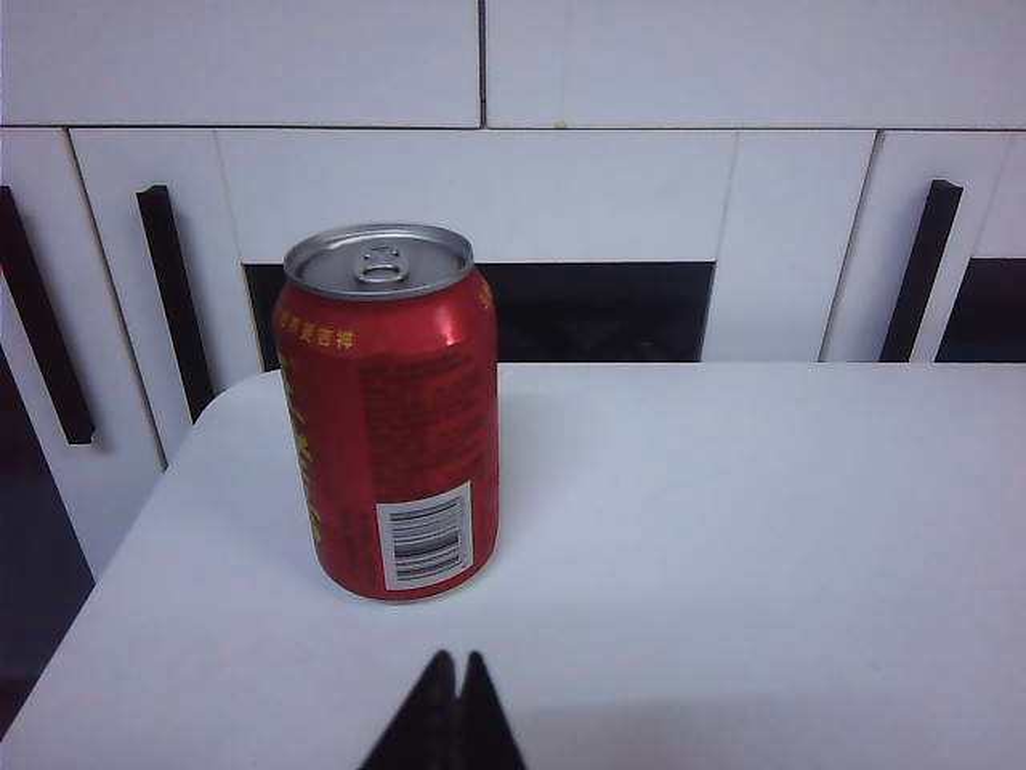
Looking at the picture, what's the actual width of the can located at column 388, row 414 in centimeters? Approximately 6.3 centimetres.
